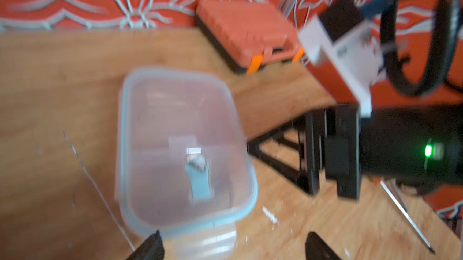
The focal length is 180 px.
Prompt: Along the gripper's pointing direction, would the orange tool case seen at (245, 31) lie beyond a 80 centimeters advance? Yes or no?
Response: no

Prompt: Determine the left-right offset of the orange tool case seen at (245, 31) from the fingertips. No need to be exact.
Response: I'd say 3 centimeters right.

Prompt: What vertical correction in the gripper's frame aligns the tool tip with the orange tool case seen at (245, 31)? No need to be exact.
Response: Shift 11 centimeters up.

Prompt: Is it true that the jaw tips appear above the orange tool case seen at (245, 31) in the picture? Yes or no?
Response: No.

